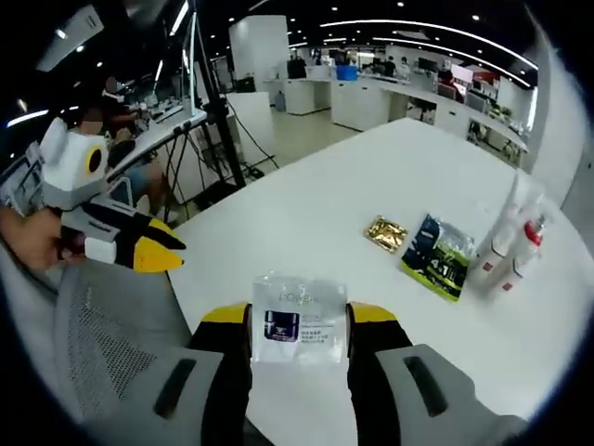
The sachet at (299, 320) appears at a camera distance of 0.116 metres.
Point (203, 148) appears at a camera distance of 1.550 metres.
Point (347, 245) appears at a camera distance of 0.301 metres.
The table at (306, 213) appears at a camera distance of 0.362 metres.
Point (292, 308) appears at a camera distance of 0.118 metres.
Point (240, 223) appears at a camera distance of 0.359 metres.
